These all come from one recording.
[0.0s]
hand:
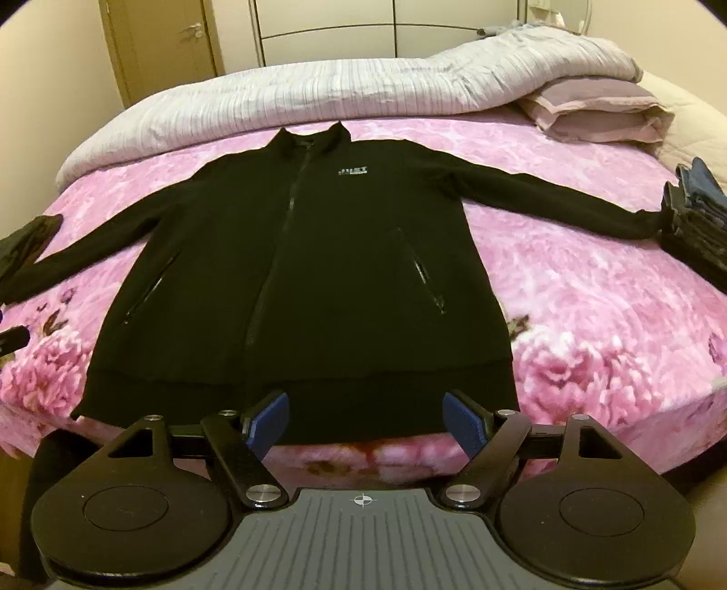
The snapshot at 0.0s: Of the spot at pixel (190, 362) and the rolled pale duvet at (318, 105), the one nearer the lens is the spot at pixel (190, 362).
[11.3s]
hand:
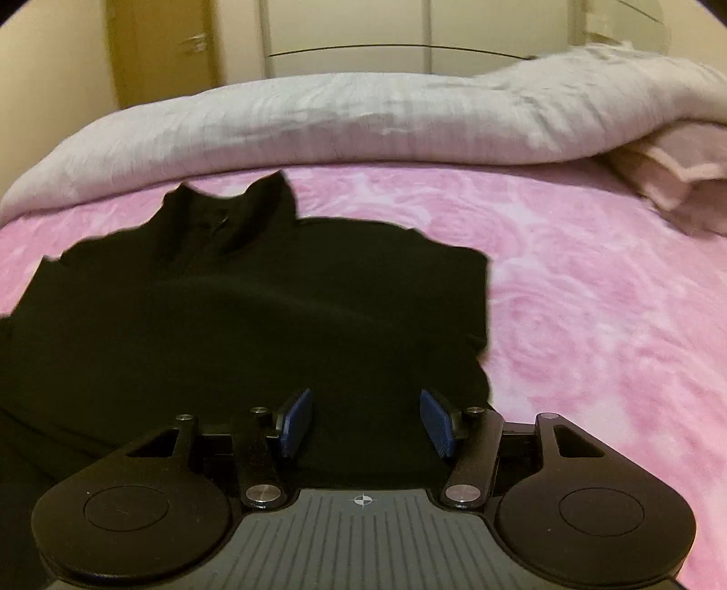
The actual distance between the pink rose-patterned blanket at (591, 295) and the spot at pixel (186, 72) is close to 87.3 inches.
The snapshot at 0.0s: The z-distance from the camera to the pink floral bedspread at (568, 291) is 14.8 inches.
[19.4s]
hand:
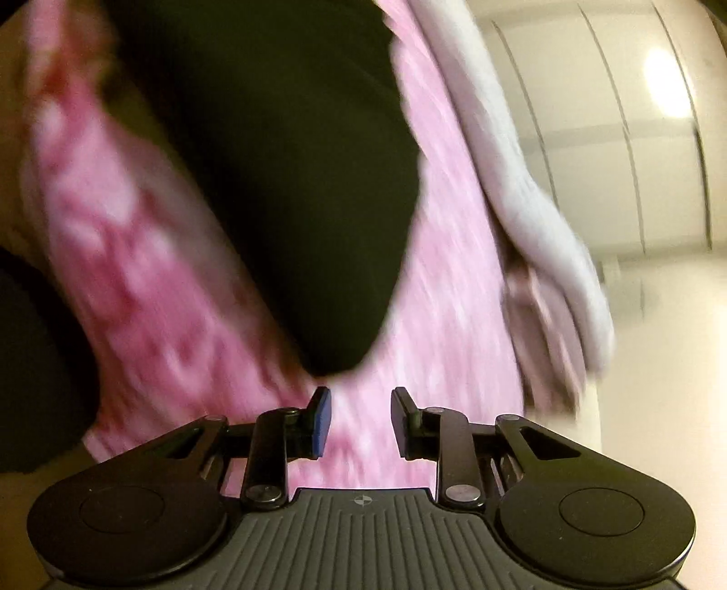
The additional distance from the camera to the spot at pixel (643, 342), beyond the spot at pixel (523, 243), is 16.2 inches.
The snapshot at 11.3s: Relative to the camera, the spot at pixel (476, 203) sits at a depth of 14.2 inches.
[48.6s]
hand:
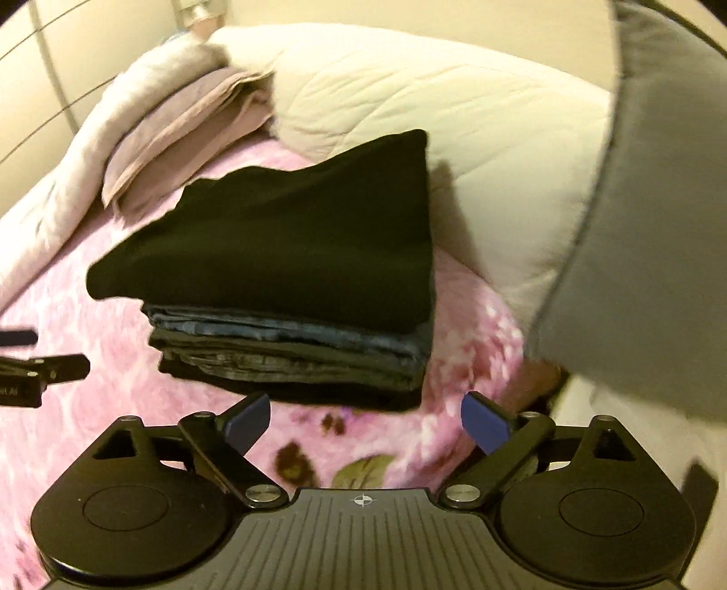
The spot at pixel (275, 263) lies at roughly 11.6 inches from the camera.
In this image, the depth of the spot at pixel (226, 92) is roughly 25.1 inches.
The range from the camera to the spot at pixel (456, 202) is 16.7 inches.
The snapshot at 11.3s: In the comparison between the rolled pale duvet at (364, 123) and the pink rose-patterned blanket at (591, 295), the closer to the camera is the pink rose-patterned blanket.
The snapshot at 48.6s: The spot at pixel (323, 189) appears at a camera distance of 14.6 inches.
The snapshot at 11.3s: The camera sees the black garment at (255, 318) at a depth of 8.9 inches.
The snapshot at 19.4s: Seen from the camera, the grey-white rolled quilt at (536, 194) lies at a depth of 33.5 inches.
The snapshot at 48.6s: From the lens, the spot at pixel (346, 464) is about 13.1 inches away.
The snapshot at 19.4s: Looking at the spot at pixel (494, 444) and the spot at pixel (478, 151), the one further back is the spot at pixel (478, 151).
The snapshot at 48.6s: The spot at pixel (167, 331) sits 13.7 inches from the camera.
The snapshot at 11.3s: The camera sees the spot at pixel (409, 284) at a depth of 9.6 inches.
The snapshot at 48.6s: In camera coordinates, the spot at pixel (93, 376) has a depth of 17.8 inches.
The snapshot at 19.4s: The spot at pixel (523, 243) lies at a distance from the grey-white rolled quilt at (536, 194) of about 6.4 inches.
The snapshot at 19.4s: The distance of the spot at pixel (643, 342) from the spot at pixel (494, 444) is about 71.1 inches.
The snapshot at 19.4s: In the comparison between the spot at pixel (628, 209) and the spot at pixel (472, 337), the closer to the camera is the spot at pixel (472, 337).
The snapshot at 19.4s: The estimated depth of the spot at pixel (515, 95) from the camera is 67.0 inches.
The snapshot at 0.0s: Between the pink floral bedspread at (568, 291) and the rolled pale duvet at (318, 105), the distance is 29.8 inches.
